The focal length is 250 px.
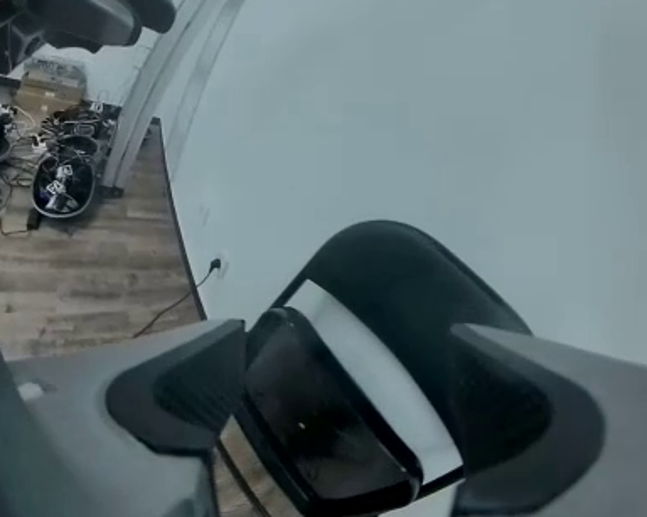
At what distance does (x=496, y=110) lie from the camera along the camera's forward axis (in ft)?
0.90

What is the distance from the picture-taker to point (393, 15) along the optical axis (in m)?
0.36

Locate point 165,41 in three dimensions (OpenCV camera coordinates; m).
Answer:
(-0.822, -1.013, 0.861)

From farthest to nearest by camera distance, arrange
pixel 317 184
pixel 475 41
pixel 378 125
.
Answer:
1. pixel 317 184
2. pixel 378 125
3. pixel 475 41

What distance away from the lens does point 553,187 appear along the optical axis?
0.24 m

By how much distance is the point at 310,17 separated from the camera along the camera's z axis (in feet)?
1.76

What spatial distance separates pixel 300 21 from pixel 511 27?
2.082 feet

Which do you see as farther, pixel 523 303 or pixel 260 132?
pixel 260 132

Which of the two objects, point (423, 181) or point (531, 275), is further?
point (423, 181)

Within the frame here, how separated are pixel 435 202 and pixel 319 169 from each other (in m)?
0.28

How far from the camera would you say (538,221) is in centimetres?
26.4

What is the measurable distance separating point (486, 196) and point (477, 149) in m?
0.07

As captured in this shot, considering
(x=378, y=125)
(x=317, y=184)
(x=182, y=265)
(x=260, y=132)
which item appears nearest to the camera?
(x=378, y=125)

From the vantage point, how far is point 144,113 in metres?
1.04

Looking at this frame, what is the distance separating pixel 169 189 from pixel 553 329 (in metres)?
1.77

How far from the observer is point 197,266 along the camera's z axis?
1032 millimetres

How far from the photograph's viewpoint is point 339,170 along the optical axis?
500 mm

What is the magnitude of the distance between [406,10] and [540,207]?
0.46 metres

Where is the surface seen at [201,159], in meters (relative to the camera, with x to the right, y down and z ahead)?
(-0.560, -0.424, 1.032)

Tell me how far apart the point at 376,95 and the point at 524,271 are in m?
0.40

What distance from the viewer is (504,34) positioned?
0.766 feet

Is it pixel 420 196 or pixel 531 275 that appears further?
pixel 420 196

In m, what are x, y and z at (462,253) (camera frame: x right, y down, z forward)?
(0.201, -0.001, 0.342)
